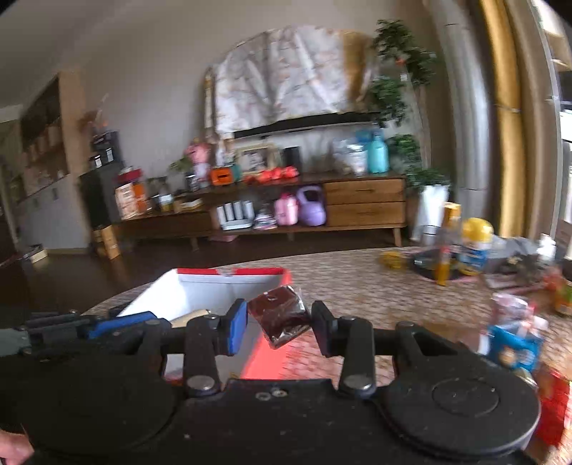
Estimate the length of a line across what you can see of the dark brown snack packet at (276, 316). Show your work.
Real size ≈ 2.4 cm
Endpoints: (260, 327), (302, 300)
Apparent size = √((302 − 260)² + (327 − 300)²) = 50 px
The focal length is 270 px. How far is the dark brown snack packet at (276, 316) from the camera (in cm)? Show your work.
Distance = focal length × real size ÷ apparent size = 270 × 2.4 ÷ 50 = 13.0 cm
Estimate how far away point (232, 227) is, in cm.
194.8
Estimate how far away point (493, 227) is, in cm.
123.0
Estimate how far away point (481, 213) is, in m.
1.277
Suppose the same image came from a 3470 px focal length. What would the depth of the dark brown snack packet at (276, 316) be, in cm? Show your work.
Distance = focal length × real size ÷ apparent size = 3470 × 2.4 ÷ 50 = 166.6 cm
